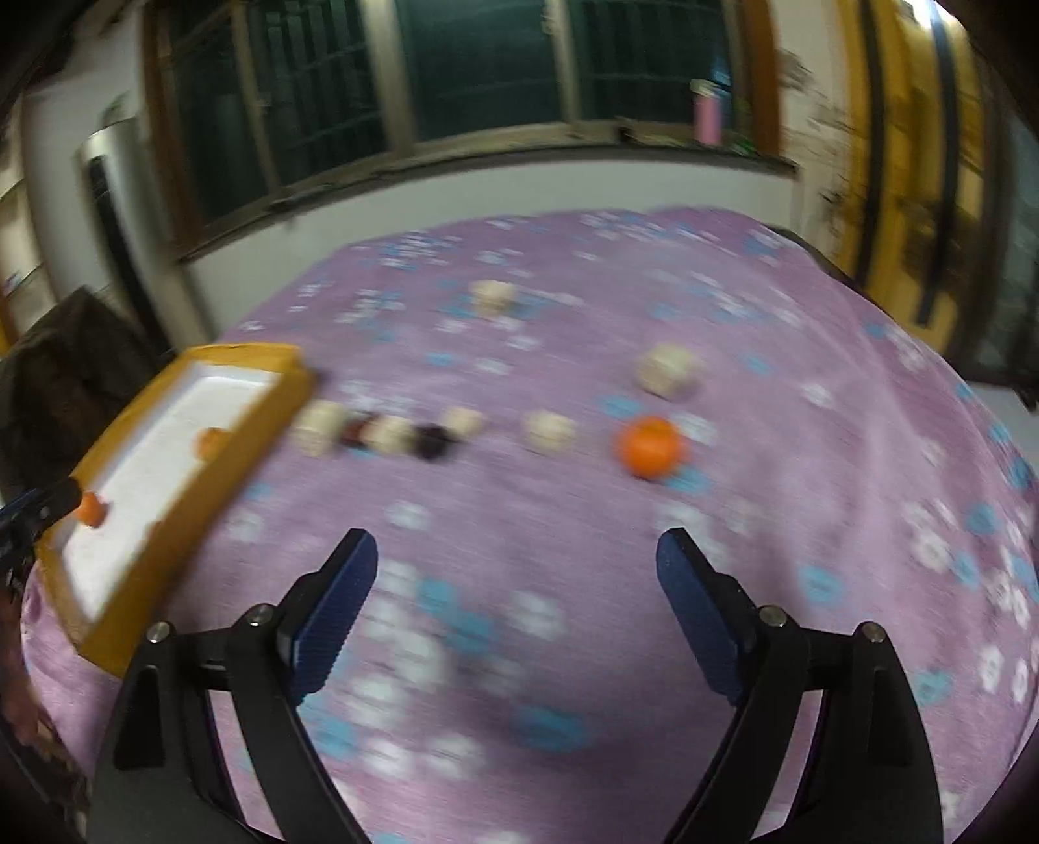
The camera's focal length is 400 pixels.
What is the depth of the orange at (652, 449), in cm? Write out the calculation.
True span ≈ 3.4 cm
Edges: (627, 424), (674, 471)
Apparent span = √((674 − 627)² + (471 − 424)²) = 66 px
Distance from the camera = focal length × true span / apparent span = 400 × 3.4 / 66 = 20.6 cm
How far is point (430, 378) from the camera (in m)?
0.30
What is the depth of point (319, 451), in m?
0.24
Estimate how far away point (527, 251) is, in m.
0.50
